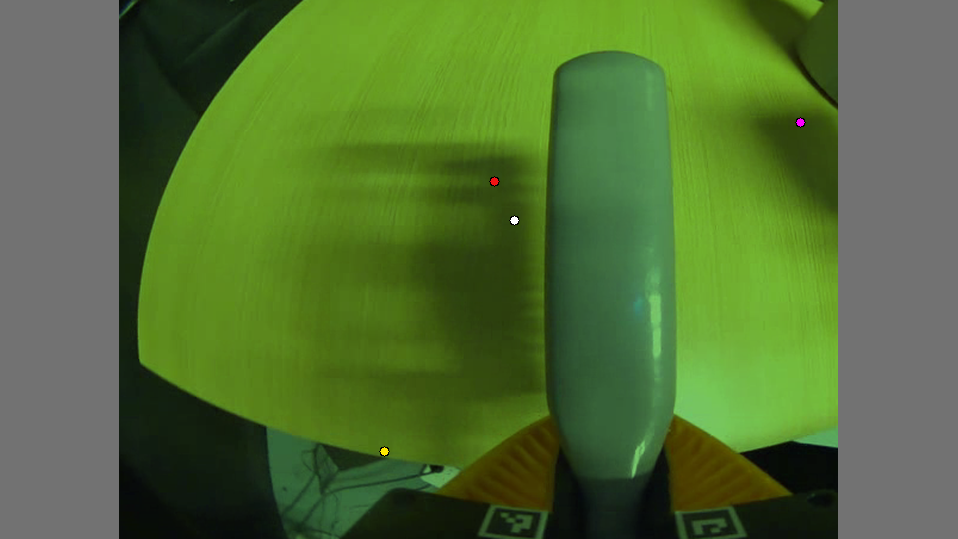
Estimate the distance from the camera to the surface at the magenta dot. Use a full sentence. From the lens, the surface at the magenta dot is about 23.0 centimetres away.
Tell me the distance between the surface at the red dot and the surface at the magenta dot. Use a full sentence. The 3D distance between the surface at the red dot and the surface at the magenta dot comes to 29.0 centimetres.
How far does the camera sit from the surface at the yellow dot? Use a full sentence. The camera sees the surface at the yellow dot at a depth of 19.9 centimetres.
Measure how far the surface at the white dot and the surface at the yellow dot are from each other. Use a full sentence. The Euclidean distance from the surface at the white dot to the surface at the yellow dot measures 17.7 centimetres.
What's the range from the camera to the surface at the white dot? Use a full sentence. The distance from the camera to the surface at the white dot is 22.7 centimetres.
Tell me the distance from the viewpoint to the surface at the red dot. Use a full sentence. The z-distance from the camera to the surface at the red dot is 23.4 centimetres.
